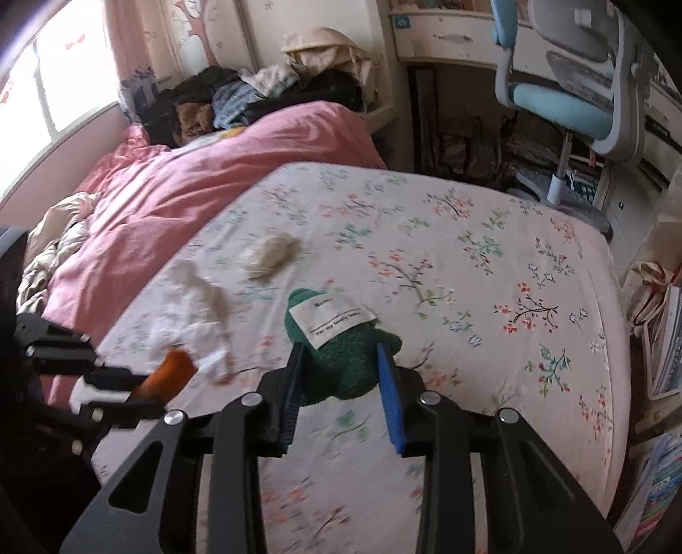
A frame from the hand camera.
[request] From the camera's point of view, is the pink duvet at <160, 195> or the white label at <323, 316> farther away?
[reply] The pink duvet.
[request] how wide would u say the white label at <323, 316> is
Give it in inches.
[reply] 1.2 in.
